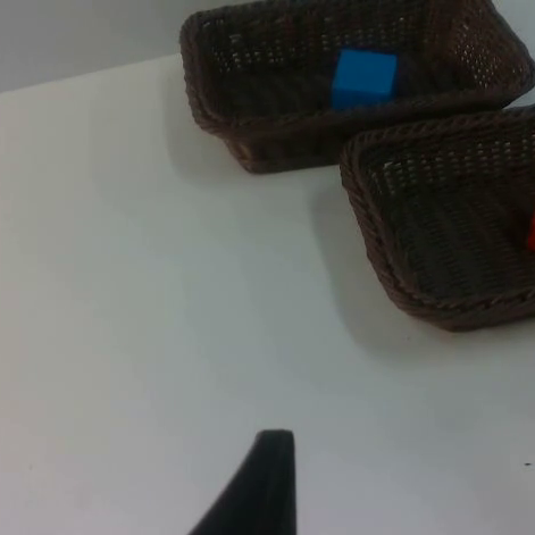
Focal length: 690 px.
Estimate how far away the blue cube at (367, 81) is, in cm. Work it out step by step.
True size: about 4.9 cm
Endpoints: (336, 78), (393, 85)
Size in pixels = sqrt((393 - 336)^2 + (85 - 78)^2) = 57 px
Depth = focal length * true size / size in pixels = 690 * 4.9 / 57 = 59.3 cm
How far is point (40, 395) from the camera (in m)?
0.465
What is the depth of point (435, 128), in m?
0.551
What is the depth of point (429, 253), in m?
0.524
